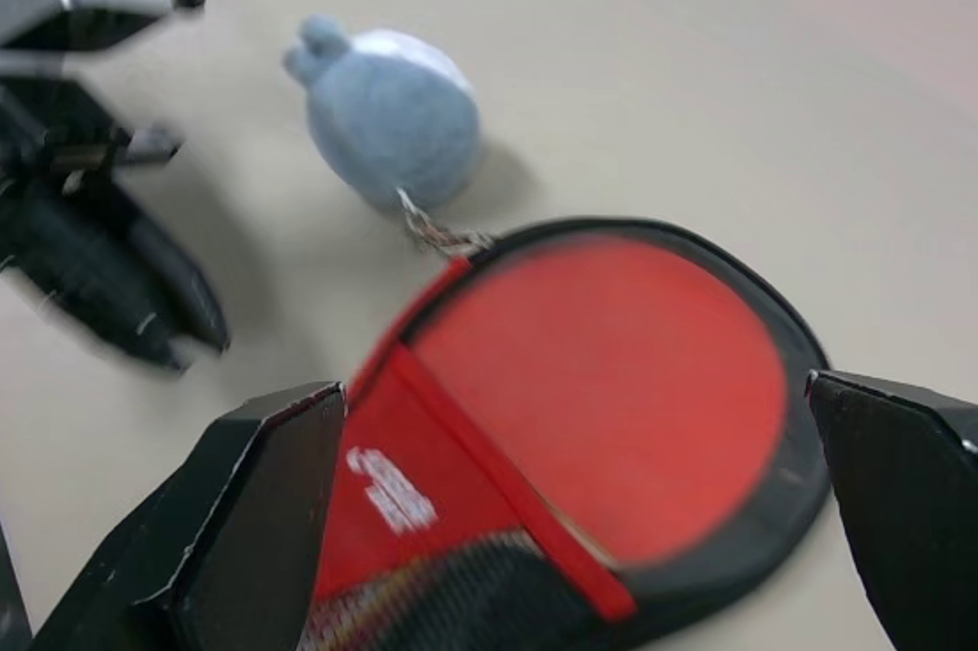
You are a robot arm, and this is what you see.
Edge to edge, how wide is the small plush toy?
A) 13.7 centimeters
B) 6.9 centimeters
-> B
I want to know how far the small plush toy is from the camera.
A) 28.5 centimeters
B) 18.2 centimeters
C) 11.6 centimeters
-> A
